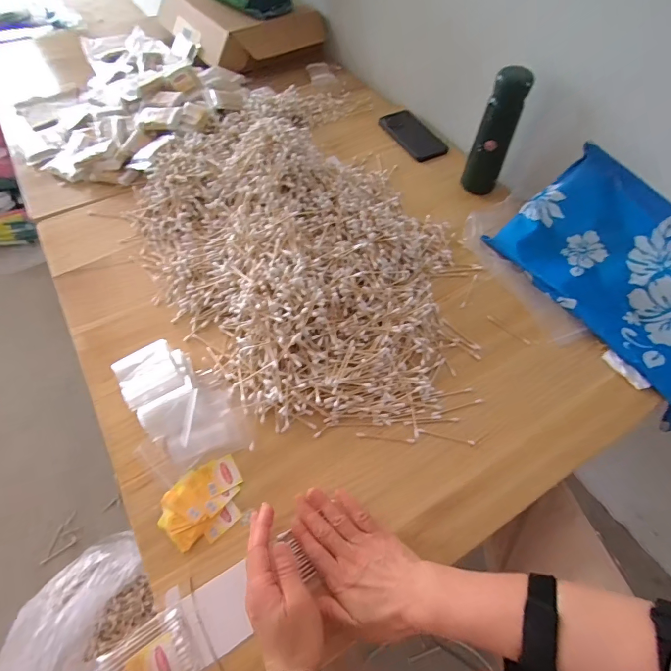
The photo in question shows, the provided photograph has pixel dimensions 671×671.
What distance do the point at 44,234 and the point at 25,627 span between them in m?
0.665

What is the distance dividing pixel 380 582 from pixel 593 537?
0.892 ft

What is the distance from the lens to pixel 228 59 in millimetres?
862

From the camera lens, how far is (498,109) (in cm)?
57.6

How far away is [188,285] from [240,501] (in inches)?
12.03

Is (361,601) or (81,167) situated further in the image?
(81,167)

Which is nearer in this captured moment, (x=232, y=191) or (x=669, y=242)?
(x=669, y=242)

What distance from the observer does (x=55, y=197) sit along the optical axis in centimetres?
68.0

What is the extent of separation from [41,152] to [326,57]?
647mm

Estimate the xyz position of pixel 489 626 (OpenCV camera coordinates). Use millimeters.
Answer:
(119, 224, 302)

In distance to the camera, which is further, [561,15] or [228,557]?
[561,15]

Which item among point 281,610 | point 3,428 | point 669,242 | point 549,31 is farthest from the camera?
point 3,428

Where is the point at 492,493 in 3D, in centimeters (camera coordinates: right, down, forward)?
(18.1, 18.2, 45.2)

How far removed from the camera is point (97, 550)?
28.35 inches

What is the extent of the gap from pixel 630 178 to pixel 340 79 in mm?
643

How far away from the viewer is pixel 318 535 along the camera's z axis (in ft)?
1.315

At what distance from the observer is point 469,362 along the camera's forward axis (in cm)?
51.3

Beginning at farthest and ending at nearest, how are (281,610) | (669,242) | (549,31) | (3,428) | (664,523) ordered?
(3,428) > (664,523) > (549,31) > (669,242) > (281,610)

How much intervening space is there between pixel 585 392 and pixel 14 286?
154.3cm

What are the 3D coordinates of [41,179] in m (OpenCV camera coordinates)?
(-0.524, -0.277, 0.696)

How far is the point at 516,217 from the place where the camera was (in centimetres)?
60.1

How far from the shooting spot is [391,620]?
1.101 feet

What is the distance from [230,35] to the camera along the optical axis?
838mm
